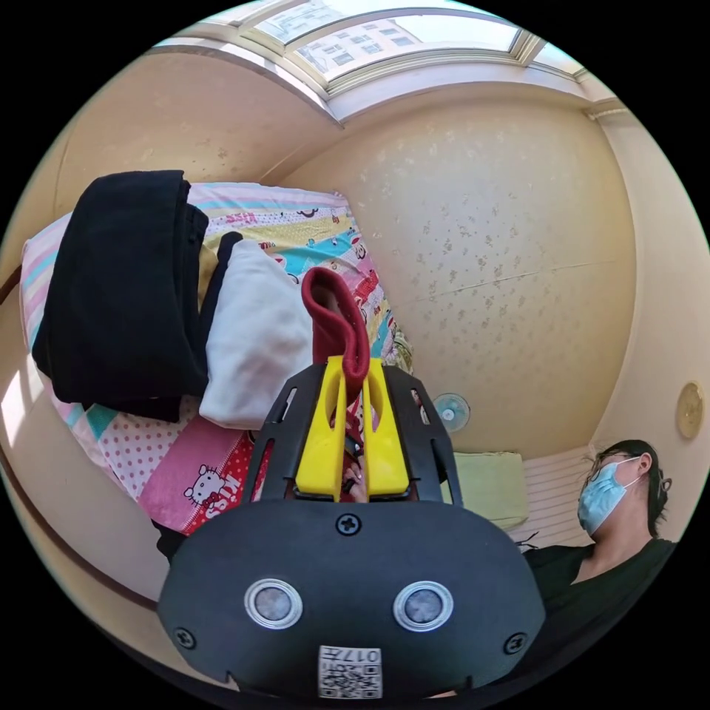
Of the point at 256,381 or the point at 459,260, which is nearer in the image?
the point at 256,381

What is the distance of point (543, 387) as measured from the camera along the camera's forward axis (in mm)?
1643

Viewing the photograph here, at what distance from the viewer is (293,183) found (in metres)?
1.294

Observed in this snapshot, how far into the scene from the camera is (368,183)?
1193 millimetres

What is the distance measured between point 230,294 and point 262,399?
0.616 feet

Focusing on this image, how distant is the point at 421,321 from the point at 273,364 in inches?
60.91

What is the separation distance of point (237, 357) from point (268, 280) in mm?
166

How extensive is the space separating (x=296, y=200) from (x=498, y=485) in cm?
320.0

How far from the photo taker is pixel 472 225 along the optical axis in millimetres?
1156

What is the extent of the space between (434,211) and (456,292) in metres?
0.638

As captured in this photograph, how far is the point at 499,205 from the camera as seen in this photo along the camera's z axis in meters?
0.995

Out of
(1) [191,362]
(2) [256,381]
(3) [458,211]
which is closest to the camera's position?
(1) [191,362]

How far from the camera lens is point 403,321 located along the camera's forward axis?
5.687 ft

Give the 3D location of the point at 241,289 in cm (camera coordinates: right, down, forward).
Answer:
(-20.2, -12.6, 31.4)

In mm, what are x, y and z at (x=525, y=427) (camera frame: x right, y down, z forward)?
(2030, 784, 1975)

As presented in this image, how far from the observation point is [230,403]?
271 millimetres

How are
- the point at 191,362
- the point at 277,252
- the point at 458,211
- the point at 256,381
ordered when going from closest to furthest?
the point at 191,362, the point at 256,381, the point at 277,252, the point at 458,211

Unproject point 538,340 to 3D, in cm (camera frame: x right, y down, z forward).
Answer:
(159.5, -19.4, 143.3)

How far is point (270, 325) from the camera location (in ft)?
1.117

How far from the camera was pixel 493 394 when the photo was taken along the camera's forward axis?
1875 millimetres

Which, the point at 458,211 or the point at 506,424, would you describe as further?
the point at 506,424

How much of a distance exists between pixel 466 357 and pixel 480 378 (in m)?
0.290

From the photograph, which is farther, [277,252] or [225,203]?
[277,252]
